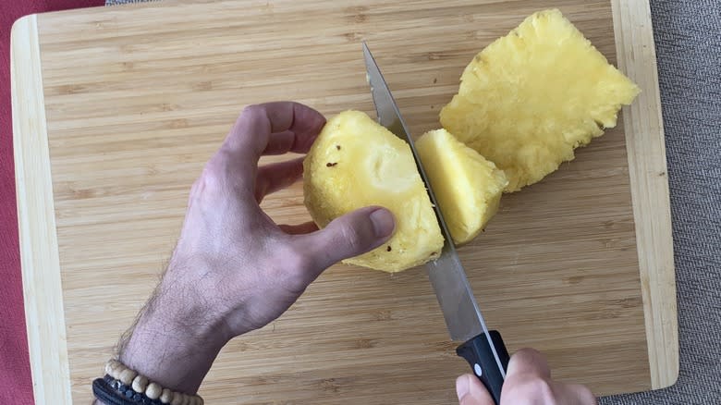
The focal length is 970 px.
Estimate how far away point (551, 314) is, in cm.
67.0
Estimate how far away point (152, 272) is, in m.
0.662
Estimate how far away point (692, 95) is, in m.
0.713
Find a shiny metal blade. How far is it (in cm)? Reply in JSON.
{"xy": [449, 259], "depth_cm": 60.9}
